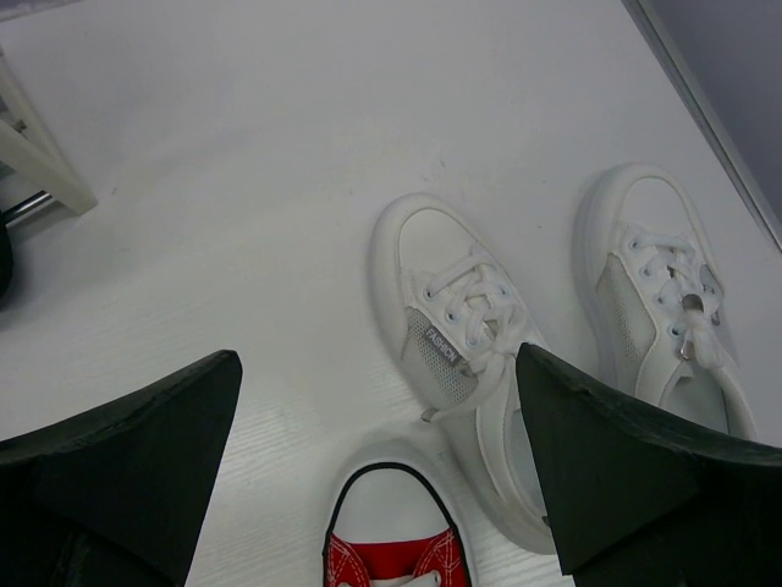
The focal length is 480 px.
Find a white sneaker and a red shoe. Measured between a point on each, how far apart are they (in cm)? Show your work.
White sneaker: pixel (648, 278), depth ≈ 28.4 cm
Red shoe: pixel (395, 535), depth ≈ 26.3 cm
Offset in the image plane ≈ 20.6 cm
Depth offset = 28.4 - 26.3 = 2.1 cm
Distance = √(offset in the image plane² + depth offset²) = √(20.6² + 2.1²) = 20.7 cm
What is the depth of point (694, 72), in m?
0.407
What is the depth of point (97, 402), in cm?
32.5
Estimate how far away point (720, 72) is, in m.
0.397
